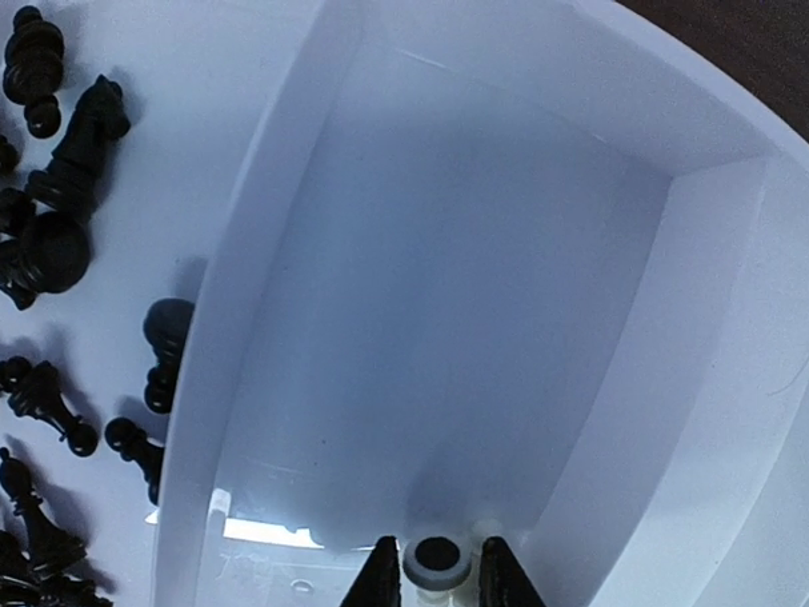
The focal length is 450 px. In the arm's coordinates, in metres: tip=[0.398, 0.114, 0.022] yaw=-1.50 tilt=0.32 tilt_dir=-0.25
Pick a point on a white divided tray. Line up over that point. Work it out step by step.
White divided tray: at (528, 283)
Going straight down, the gripper lands at: (441, 559)
Error right in the image: about 0.021 m
Error up in the image: about 0.061 m
Image right, in the arm's axes = (cos(yaw), sin(yaw)) = (cos(-1.50), sin(-1.50)) = (0.071, -0.997)
Image up, in the arm's axes = (-sin(yaw), cos(yaw)) = (0.997, 0.071)
Move = error right * image right + error up * image up = 0.021 * (0.071, -0.997) + 0.061 * (0.997, 0.071) = (0.062, -0.017) m
Target = tip + move = (0.398, 0.114) + (0.062, -0.017) = (0.460, 0.097) m
Length of the move = sqrt(0.062^2 + (-0.017)^2) = 0.064 m
Lined up to begin with (within 0.02 m)? 0.064 >= 0.02, so no
